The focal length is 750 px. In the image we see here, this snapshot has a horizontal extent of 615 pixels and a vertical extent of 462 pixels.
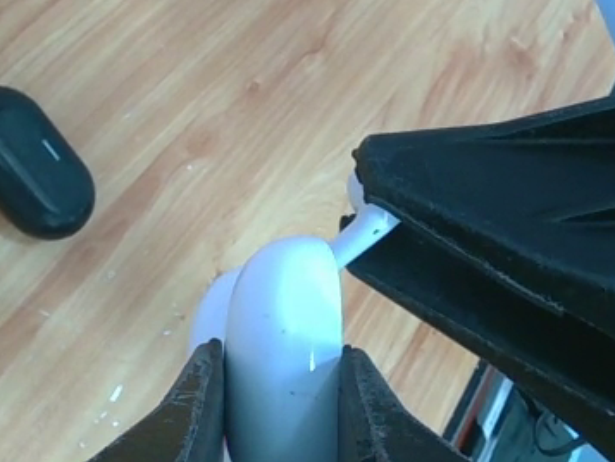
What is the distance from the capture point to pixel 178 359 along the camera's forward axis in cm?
35.9

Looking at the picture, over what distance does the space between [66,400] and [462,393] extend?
30.2 centimetres

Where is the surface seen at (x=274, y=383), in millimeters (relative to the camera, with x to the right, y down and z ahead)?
(-6, 27, 130)

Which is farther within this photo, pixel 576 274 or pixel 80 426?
pixel 80 426

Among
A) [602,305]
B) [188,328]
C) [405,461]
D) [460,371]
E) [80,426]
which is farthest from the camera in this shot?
[460,371]

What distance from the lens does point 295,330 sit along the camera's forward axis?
133mm

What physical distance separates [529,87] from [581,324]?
512 millimetres

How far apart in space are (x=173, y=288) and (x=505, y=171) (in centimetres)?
23.9

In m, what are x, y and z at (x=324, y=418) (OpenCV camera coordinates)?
(0.003, 0.033, 0.131)

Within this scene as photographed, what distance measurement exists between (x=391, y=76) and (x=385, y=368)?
188 millimetres

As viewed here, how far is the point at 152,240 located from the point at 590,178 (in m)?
0.24

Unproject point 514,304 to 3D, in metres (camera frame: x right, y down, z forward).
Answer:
(0.040, 0.015, 0.147)

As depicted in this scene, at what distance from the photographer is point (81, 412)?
1.055 ft

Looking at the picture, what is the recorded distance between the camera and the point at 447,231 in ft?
0.47

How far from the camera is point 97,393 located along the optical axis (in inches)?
12.90

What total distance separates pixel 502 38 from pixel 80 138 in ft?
1.24

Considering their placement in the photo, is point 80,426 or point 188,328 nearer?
point 80,426

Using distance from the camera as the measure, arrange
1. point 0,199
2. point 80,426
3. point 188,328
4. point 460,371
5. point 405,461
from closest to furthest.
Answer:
point 405,461
point 0,199
point 80,426
point 188,328
point 460,371

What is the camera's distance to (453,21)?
0.55 meters

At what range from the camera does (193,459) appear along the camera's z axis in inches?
3.55

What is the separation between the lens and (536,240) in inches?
5.44

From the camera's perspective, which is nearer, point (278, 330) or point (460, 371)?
point (278, 330)

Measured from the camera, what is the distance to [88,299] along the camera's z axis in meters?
0.33
